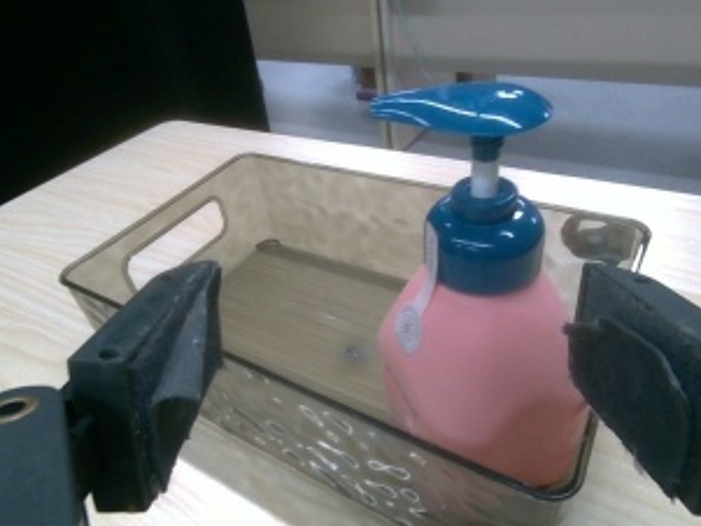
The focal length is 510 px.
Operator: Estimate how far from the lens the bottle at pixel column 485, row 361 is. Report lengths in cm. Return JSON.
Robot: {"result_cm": 15.9}
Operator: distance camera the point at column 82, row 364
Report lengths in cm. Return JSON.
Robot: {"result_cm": 6.5}
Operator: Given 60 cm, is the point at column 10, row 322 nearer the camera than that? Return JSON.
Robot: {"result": true}
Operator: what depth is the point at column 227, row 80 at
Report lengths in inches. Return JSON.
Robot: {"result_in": 58.3}
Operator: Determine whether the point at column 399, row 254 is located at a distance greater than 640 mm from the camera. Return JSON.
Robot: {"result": false}
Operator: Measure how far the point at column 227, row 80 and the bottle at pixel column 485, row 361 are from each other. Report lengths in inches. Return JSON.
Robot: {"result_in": 58.8}
